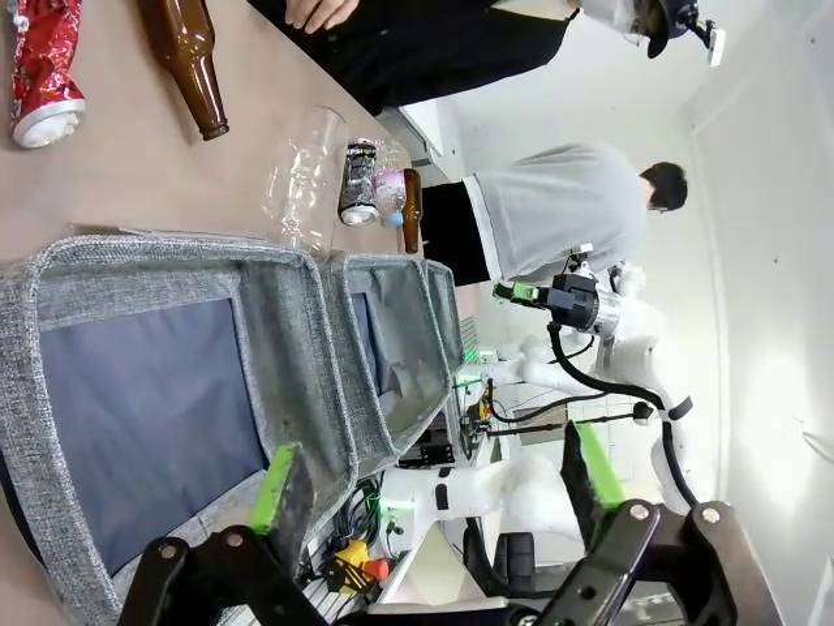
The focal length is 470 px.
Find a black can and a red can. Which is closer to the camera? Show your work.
Black can: pixel (360, 183), depth ≈ 68.2 cm
Red can: pixel (43, 67), depth ≈ 17.4 cm
Comparison: 17.4 < 68.2
Closer: red can
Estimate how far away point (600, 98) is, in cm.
277.4
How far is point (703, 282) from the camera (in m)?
2.883
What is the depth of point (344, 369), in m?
0.461
